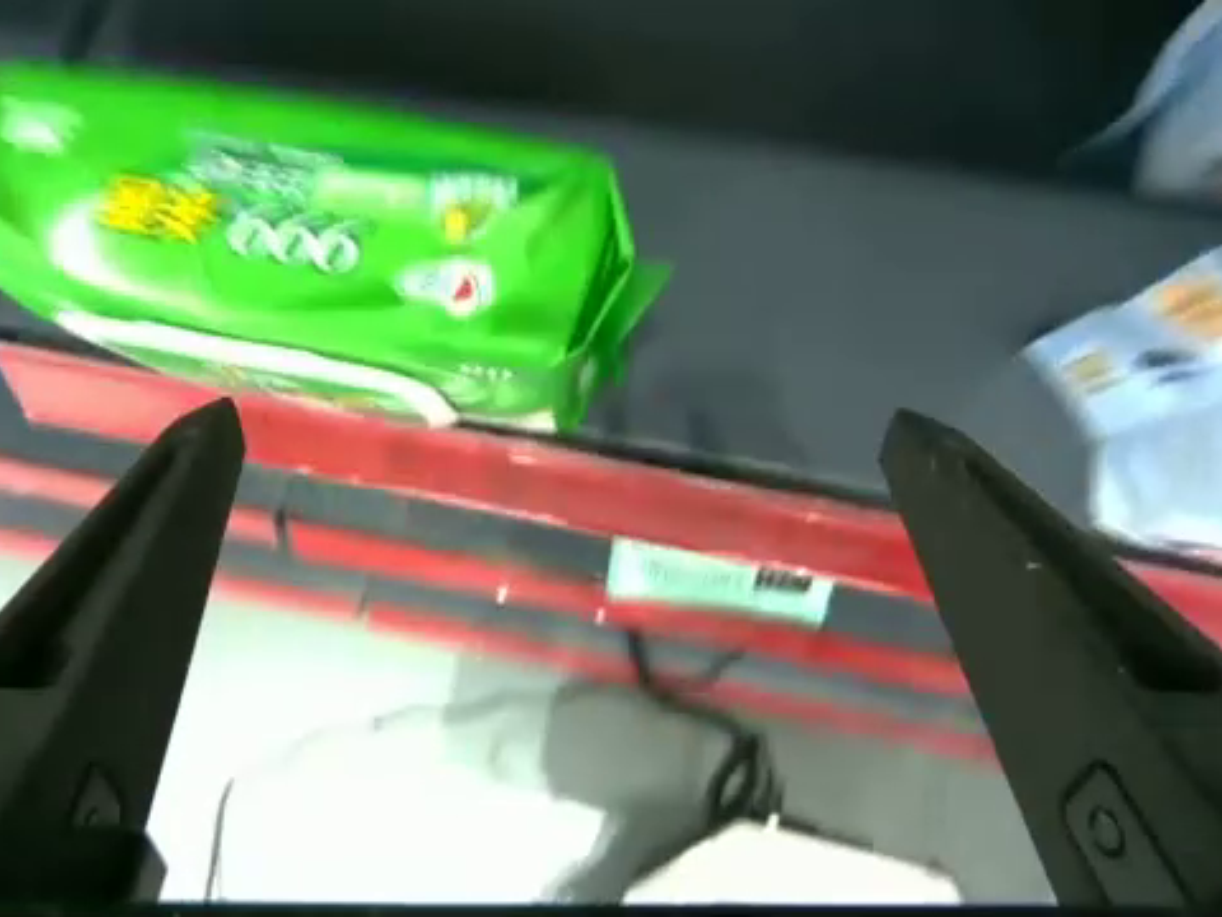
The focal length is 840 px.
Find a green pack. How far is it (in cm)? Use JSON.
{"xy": [316, 250], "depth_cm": 22.1}
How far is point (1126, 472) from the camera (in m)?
0.285
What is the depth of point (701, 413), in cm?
30.5
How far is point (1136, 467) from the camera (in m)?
0.280
